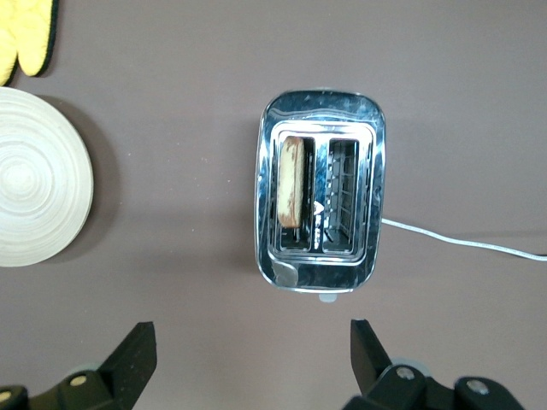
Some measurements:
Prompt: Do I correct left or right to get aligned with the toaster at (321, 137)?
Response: Should be right.

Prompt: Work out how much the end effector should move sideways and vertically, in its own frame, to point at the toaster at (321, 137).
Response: Go 6.7 cm right and 11.4 cm up.

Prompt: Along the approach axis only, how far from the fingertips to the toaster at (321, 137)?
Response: Roughly 23.9 cm ahead of the tips.

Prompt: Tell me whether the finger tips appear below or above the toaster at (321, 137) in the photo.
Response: The finger tips appear below the toaster at (321, 137) in the photo.

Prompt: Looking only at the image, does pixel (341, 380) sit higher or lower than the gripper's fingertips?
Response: In the image, pixel (341, 380) appears lower than the gripper's fingertips.

